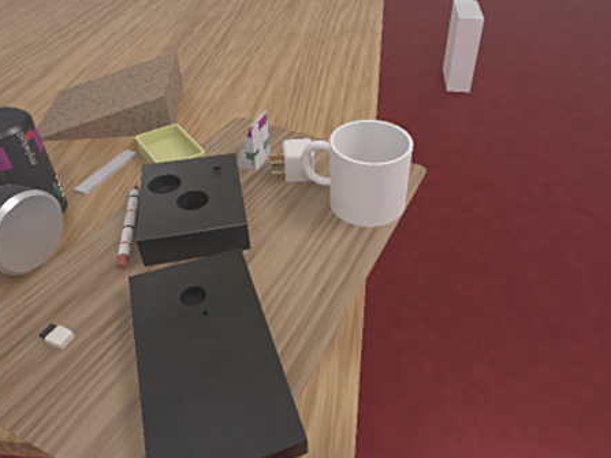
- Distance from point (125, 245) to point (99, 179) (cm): 14.3
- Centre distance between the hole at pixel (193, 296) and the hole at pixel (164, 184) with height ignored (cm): 16.1
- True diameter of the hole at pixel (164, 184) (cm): 3.6
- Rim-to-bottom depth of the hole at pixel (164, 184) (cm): 1.6
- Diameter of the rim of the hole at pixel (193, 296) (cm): 2.4
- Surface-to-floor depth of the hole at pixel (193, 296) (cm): 1.0
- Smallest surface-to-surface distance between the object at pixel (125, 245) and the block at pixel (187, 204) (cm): 0.9
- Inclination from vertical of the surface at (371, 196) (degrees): 0
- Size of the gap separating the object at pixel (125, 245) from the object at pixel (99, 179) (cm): 4.8
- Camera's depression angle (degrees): 43
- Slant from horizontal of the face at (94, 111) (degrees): 17
